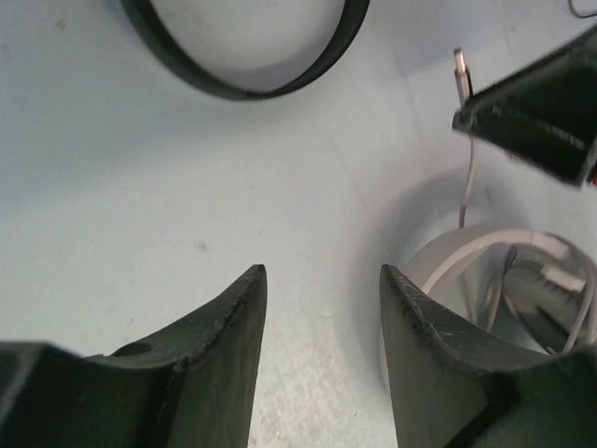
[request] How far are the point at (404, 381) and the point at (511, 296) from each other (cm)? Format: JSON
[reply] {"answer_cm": 26.7}
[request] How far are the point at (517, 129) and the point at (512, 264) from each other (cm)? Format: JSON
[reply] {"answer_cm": 14.5}
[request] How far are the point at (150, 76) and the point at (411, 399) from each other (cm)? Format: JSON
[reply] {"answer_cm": 21.6}
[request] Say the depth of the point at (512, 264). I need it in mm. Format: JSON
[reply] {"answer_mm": 314}
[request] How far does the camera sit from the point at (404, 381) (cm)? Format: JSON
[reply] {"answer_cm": 9.9}
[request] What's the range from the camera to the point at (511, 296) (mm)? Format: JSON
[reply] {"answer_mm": 319}
